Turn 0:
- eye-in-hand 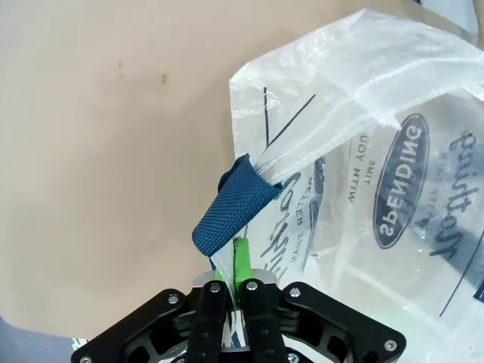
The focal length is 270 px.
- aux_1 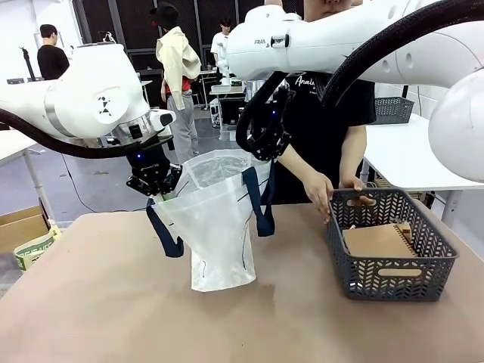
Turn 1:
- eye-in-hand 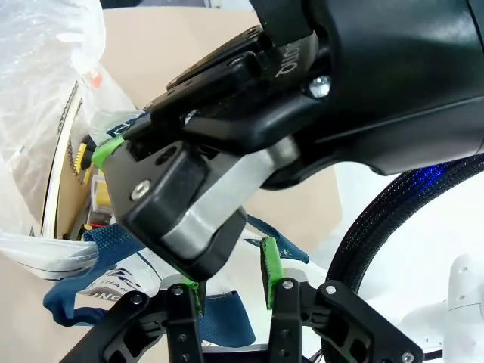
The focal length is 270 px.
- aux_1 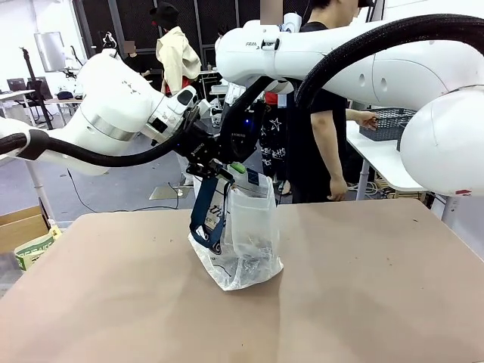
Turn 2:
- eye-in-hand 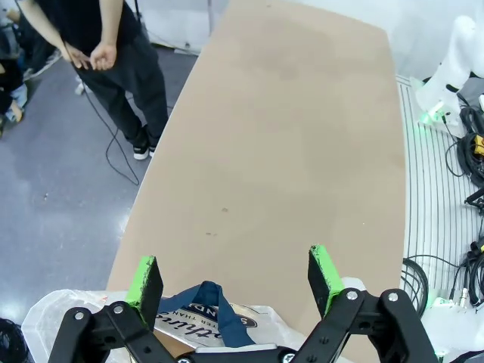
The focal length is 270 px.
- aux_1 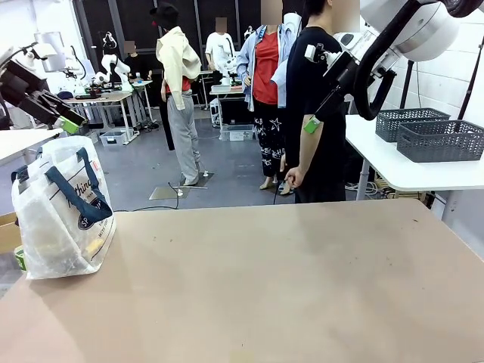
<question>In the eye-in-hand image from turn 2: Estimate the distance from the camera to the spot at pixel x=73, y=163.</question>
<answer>1.253m.</answer>
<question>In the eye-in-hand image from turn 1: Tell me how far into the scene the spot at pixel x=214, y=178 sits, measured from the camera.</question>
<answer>It's roughly 0.061m from the lens.</answer>
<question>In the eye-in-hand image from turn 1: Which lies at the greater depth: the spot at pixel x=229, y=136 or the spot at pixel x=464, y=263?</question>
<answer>the spot at pixel x=464, y=263</answer>
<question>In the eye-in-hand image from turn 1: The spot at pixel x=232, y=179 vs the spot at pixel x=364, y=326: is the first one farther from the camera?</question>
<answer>No</answer>
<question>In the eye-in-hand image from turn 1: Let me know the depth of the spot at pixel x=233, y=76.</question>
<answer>Roughly 0.067m.</answer>
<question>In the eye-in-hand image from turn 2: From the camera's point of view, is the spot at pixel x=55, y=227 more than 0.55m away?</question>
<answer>Yes</answer>
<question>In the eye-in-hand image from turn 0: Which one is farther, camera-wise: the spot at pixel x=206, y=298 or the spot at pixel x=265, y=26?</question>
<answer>I think the spot at pixel x=265, y=26.</answer>
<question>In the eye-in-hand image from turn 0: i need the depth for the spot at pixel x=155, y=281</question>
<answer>Its depth is about 0.360m.</answer>
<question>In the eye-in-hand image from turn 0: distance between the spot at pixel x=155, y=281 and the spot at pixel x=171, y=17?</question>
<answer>approx 0.353m</answer>
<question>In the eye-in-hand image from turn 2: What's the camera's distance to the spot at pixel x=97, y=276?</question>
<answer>The camera is 1.052m from the spot at pixel x=97, y=276.</answer>
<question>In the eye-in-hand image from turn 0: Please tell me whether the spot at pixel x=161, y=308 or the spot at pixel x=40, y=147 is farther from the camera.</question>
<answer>The spot at pixel x=40, y=147 is more distant.</answer>
